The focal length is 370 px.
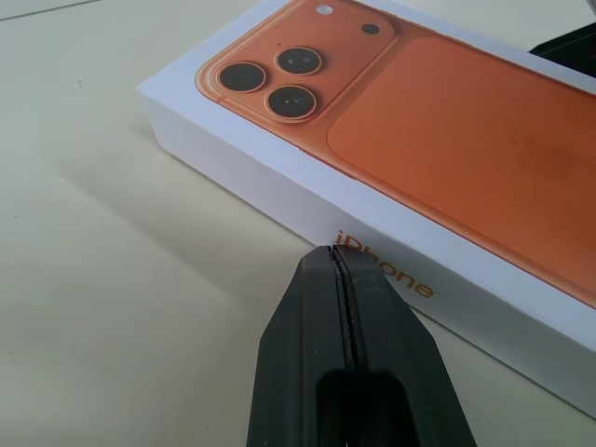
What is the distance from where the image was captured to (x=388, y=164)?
94mm

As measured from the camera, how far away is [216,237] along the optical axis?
0.377ft

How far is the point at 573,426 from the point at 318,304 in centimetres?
7.7

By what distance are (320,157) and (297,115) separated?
17 mm

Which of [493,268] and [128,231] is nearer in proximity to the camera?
[493,268]

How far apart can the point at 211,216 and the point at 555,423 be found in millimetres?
110

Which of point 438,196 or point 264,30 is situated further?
point 264,30

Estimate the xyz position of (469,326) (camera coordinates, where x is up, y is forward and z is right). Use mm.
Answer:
(-25, 89, 42)

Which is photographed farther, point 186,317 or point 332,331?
point 186,317

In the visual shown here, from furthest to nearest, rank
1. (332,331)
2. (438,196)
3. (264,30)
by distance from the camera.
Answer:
1. (264,30)
2. (438,196)
3. (332,331)

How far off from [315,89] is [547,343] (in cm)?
8.8

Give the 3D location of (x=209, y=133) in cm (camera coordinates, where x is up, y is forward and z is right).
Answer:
(2.6, 10.4, -2.5)

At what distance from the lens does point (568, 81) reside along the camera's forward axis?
0.379ft

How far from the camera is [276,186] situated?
0.100 meters

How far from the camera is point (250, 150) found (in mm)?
98

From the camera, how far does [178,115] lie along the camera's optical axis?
4.20 inches

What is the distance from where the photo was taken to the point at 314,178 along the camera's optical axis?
9.2 cm

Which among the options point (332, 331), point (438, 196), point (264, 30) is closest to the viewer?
point (332, 331)

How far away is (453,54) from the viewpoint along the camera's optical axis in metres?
0.120

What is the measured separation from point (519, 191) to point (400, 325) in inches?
2.11

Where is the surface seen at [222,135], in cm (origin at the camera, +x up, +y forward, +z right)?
(2.5, 10.2, -2.1)

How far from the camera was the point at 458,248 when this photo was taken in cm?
8.1

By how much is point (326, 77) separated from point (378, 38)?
2.7 cm
